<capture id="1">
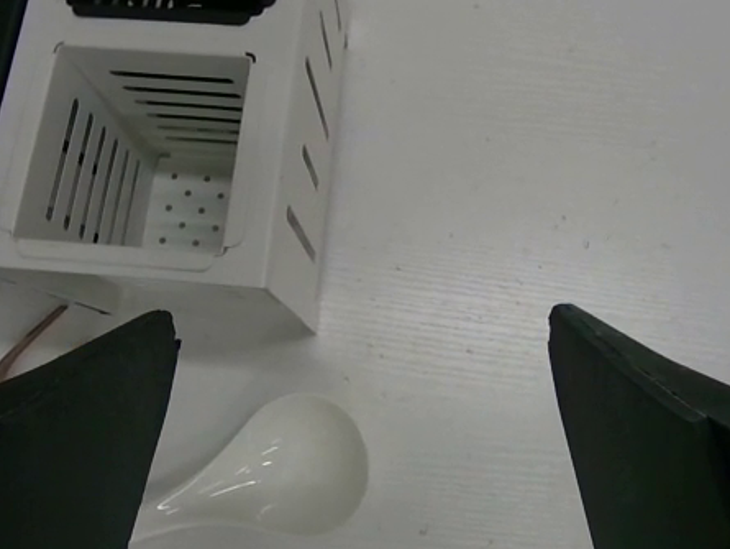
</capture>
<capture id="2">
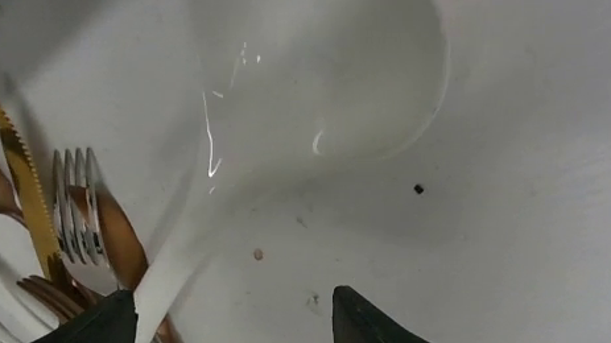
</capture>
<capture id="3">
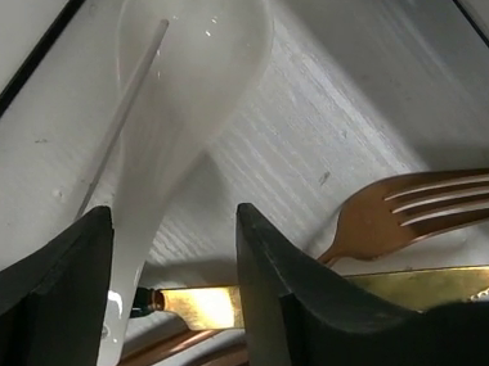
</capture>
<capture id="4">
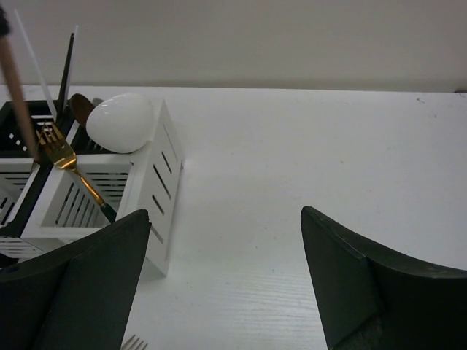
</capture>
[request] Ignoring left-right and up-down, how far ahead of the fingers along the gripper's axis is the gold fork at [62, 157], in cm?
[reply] 13.0 cm
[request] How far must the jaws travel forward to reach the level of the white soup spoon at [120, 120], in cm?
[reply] 11.8 cm
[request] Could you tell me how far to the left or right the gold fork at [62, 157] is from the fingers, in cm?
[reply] left by 17.7 cm
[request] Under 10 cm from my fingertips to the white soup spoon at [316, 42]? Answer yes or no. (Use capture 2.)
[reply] yes
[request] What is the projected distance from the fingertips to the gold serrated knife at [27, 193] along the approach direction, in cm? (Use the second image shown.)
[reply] 6.6 cm
